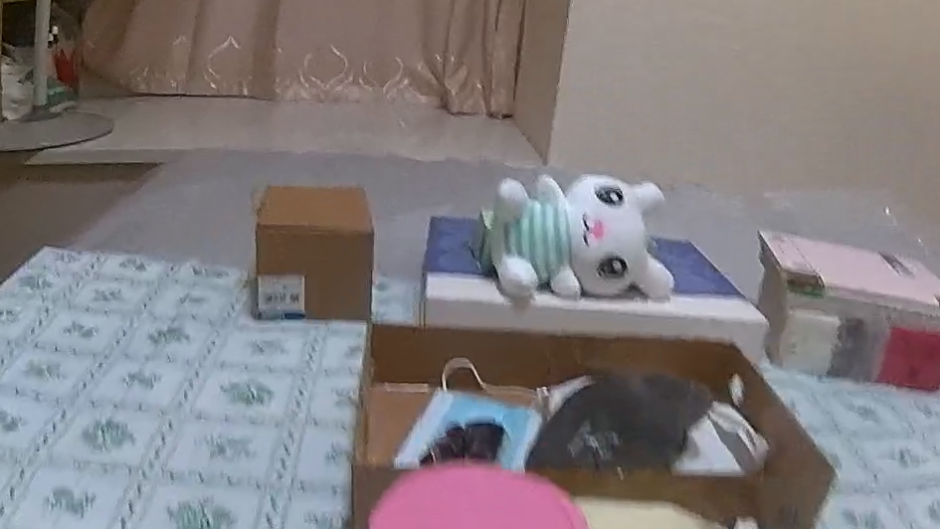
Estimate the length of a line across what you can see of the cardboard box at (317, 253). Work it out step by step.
True span ≈ 11.8 cm
Edges: (255, 252), (372, 254)
Span in pixels = sqrt((372 - 255)^2 + (254 - 252)^2) = 117 px
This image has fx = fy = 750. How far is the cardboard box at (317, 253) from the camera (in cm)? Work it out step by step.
Depth = focal length * true span / span in pixels = 750 * 11.8 / 117 = 75.6 cm
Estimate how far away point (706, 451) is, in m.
0.59
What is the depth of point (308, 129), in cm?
169.1
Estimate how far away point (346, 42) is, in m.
2.02
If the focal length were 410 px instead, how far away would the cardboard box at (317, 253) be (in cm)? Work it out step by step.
Depth = focal length * true span / span in pixels = 410 * 11.8 / 117 = 41.4 cm
